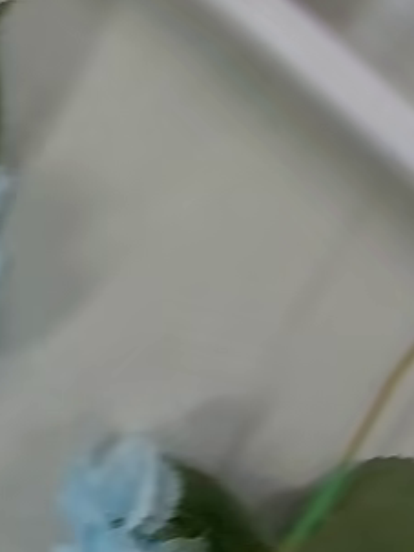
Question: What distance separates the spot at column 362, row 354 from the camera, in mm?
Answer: About 296 millimeters

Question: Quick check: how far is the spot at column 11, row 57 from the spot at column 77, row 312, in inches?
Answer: About 4.0 inches

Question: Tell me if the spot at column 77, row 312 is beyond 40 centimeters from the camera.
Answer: No

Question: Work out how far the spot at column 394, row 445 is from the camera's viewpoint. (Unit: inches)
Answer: About 12.2 inches

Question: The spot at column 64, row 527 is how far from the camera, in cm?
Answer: About 35.2 centimeters

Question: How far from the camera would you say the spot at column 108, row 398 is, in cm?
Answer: About 32.0 centimeters

